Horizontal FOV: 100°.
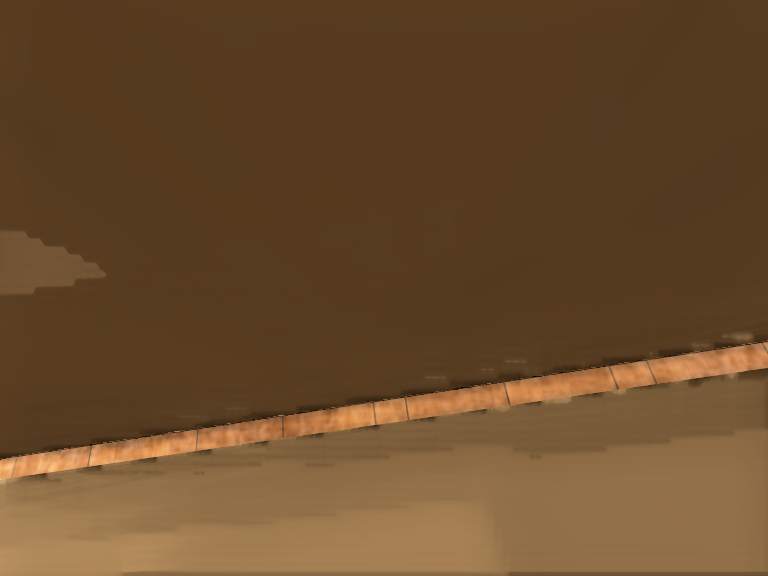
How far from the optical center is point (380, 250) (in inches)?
4.72

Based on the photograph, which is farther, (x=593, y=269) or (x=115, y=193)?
(x=593, y=269)

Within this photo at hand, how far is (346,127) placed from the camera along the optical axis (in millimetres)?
68

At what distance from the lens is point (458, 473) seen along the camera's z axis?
117 millimetres

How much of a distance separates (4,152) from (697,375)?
152.3 cm

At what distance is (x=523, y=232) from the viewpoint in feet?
0.40

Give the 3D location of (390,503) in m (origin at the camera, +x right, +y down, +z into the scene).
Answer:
(0.002, 0.061, 0.090)

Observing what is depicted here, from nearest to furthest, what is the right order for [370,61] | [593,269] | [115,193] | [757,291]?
[370,61] → [115,193] → [593,269] → [757,291]

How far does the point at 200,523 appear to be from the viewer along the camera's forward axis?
99mm

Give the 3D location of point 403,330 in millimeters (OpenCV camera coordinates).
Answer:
(15, 32, 239)

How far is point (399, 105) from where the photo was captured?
65 mm

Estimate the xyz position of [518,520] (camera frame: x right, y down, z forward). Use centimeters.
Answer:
(2.7, 4.6, 6.4)

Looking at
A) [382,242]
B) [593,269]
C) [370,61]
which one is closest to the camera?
[370,61]

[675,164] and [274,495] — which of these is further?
[274,495]

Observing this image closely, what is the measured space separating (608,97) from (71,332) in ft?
0.73

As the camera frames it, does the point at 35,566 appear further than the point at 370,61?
Yes

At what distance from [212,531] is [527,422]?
279mm

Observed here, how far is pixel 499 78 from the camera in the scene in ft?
0.20

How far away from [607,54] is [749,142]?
6.8 centimetres

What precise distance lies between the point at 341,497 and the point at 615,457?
0.09 m

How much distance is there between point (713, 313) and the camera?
1.198 ft

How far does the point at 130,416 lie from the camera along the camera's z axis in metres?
0.53

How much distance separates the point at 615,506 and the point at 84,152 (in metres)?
0.13
